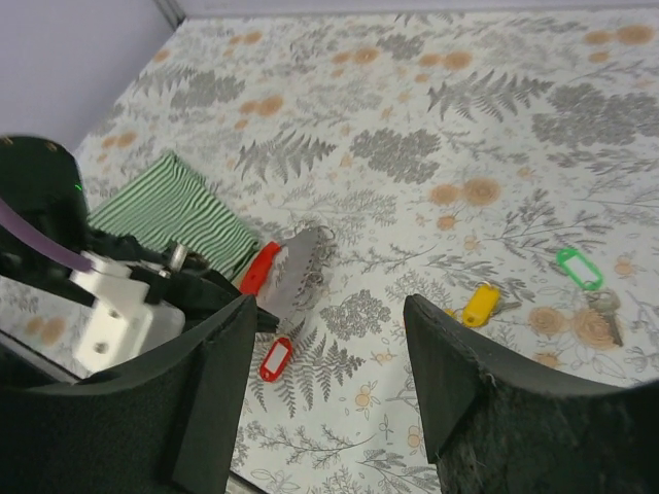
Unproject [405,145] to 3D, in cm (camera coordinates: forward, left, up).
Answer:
(52.3, -9.3, 13.8)

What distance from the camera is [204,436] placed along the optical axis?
0.09 meters

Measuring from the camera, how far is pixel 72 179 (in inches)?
9.11

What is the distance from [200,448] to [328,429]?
31.5 cm

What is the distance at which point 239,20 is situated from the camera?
0.82 m

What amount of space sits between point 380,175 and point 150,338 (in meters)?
0.36

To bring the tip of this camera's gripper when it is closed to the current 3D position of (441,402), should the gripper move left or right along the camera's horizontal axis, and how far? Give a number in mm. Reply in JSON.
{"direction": "right", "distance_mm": 28}

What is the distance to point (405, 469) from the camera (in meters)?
0.34

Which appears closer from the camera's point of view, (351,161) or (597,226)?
(597,226)

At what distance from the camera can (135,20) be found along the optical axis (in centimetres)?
85.9

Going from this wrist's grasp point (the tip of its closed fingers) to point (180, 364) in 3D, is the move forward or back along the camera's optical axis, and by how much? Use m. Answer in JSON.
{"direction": "back", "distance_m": 0.067}

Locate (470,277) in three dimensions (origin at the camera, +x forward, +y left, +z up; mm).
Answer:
(410, -140, -26)

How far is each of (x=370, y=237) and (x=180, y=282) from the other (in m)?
0.25

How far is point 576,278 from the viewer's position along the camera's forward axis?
1.247ft

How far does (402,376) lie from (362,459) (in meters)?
0.08

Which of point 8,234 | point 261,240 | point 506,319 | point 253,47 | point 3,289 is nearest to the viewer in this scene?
point 8,234

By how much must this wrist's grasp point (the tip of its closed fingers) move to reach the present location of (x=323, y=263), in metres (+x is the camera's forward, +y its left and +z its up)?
(0.318, 0.010, 0.004)

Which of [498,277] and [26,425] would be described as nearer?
[26,425]

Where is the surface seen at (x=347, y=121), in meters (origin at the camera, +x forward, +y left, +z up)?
(0.575, -0.020, 0.185)

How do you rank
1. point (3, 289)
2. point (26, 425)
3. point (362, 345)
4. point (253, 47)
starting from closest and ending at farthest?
point (26, 425) < point (362, 345) < point (3, 289) < point (253, 47)

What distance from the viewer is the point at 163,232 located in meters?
0.56

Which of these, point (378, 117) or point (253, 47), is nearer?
point (378, 117)

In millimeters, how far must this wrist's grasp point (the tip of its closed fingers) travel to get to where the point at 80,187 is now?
183

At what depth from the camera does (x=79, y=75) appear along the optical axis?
2.588ft

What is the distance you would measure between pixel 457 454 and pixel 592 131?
48.8 centimetres

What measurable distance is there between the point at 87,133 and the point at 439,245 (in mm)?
774

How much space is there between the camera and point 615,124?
0.45m
